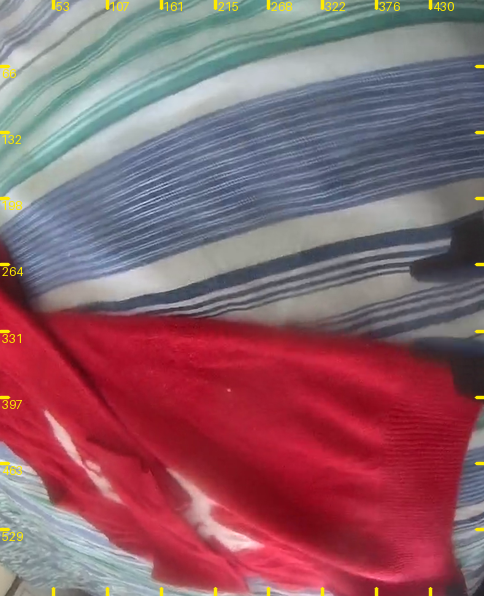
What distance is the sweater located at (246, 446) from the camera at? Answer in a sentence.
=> The sweater located at (246, 446) appears at a camera distance of 205 millimeters.
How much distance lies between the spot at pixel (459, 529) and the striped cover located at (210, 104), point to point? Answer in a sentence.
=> The real-world distance between the spot at pixel (459, 529) and the striped cover located at (210, 104) is approximately 294 millimeters.
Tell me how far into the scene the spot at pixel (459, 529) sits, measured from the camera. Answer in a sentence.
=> Looking through the camera, the spot at pixel (459, 529) is about 195 millimeters away.
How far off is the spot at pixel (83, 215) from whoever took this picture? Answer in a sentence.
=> From the look of it, the spot at pixel (83, 215) is 177 millimeters from the camera.
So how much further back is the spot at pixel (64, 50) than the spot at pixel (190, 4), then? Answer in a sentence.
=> From the viewpoint, the spot at pixel (64, 50) is farther than the spot at pixel (190, 4) by approximately 26 millimeters.
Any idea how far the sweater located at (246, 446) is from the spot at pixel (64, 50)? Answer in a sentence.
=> From the sweater located at (246, 446) to the spot at pixel (64, 50) it is 233 millimeters.
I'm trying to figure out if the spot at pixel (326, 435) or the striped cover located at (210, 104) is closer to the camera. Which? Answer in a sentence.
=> The spot at pixel (326, 435) and the striped cover located at (210, 104) differ in depth, and the closer of them is the striped cover located at (210, 104).
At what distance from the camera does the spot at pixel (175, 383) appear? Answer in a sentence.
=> Along the camera's viewing axis, the spot at pixel (175, 383) is 206 millimeters out.
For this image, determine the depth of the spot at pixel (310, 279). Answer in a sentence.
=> Measured from the camera, the spot at pixel (310, 279) is 156 millimeters away.
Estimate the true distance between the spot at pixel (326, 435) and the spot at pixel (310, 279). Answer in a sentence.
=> The spot at pixel (326, 435) and the spot at pixel (310, 279) are 84 millimeters apart.
